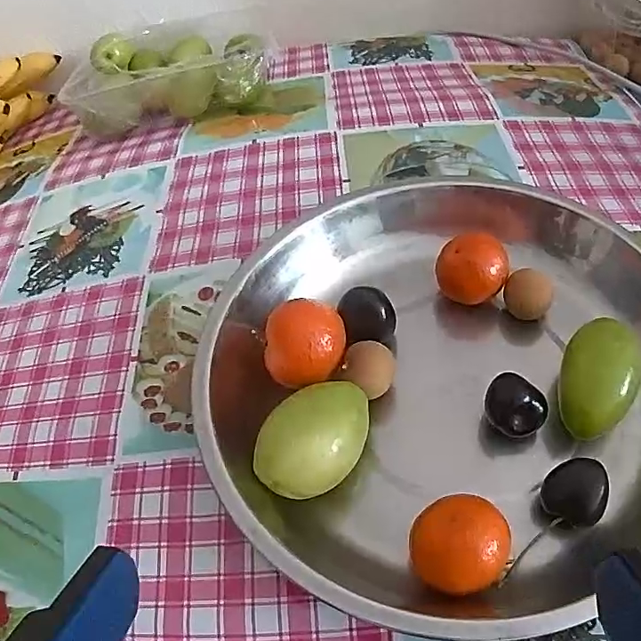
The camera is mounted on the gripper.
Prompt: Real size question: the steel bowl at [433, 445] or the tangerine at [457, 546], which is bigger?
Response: the steel bowl

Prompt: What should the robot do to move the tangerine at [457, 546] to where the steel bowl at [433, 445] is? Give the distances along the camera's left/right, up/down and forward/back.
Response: left: 2 millimeters, up: 30 millimeters and forward: 55 millimeters

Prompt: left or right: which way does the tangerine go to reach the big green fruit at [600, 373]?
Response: right

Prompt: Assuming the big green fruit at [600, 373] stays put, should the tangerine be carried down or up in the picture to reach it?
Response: up

